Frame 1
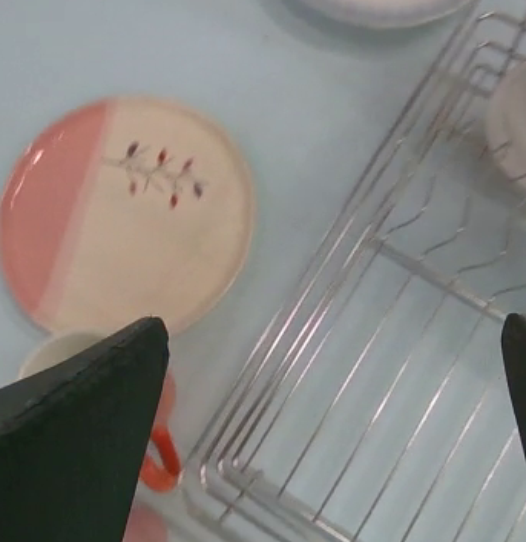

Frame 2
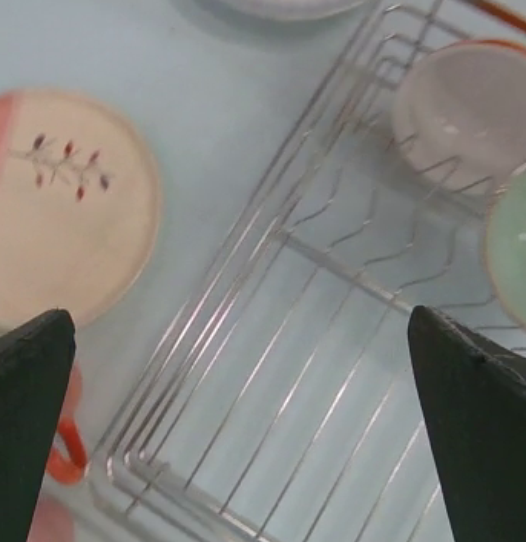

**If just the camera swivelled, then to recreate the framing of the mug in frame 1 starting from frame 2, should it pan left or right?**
Left.

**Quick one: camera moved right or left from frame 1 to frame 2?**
Right.

